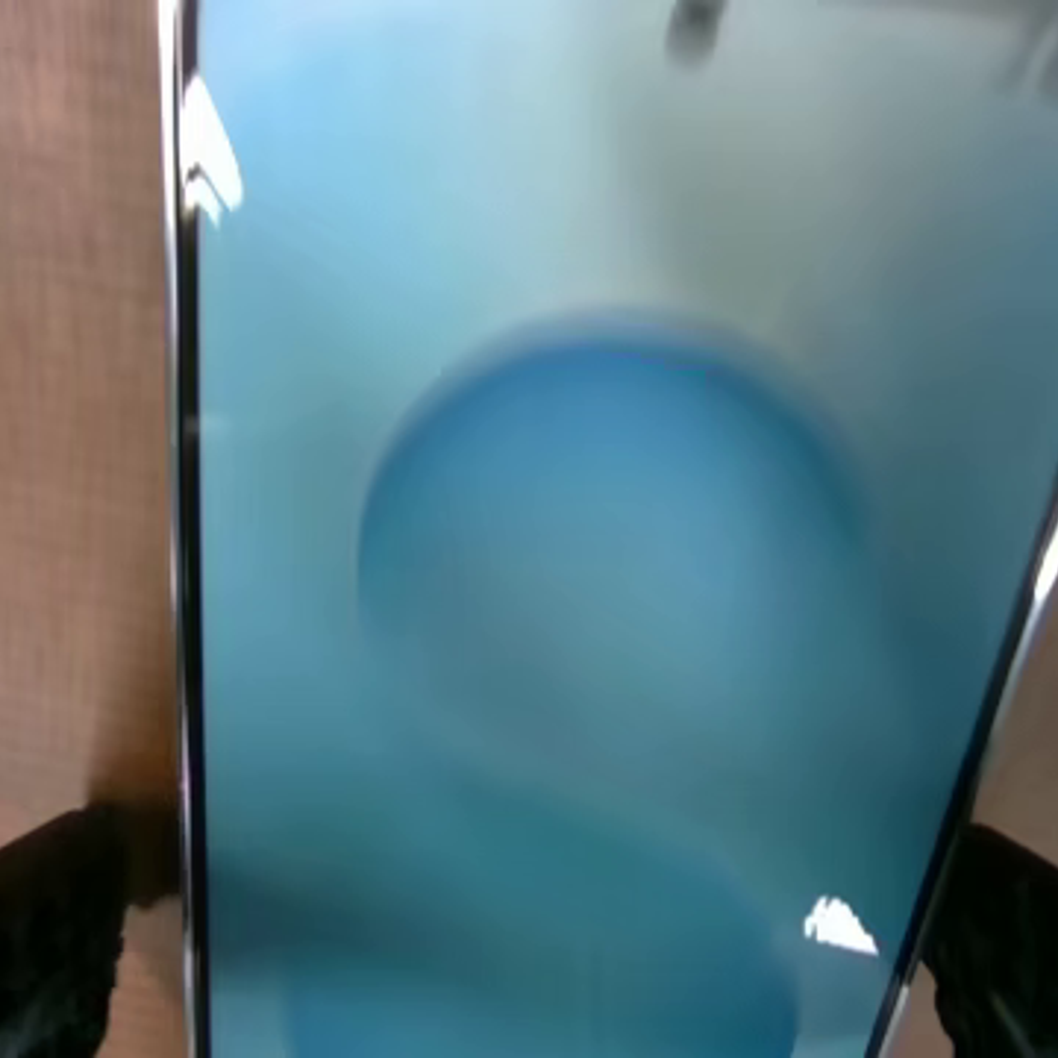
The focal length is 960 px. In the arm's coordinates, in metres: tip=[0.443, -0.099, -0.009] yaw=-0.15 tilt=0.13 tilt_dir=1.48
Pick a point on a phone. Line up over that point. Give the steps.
Phone: at (656, 274)
Spot straight below the gripper: (527, 870)
Gap right in the picture ~ 0.010 m
Gap up in the picture ~ 0.058 m
Picture right, in the arm's axes = (cos(yaw), sin(yaw)) = (cos(-0.15), sin(-0.15)) = (0.989, -0.149)
Picture up, in the arm's axes = (-sin(yaw), cos(yaw)) = (0.149, 0.989)
Move = gap right * picture right + gap up * picture up = 0.010 * (0.989, -0.149) + 0.058 * (0.149, 0.989) = (0.019, 0.056) m
Goal = tip + move = (0.443, -0.099) + (0.019, 0.056) = (0.462, -0.043) m
Length of the move = sqrt(0.019**2 + 0.056**2) = 0.059 m
Already lined up (within 0.02 m)? 0.059 >= 0.02, so no
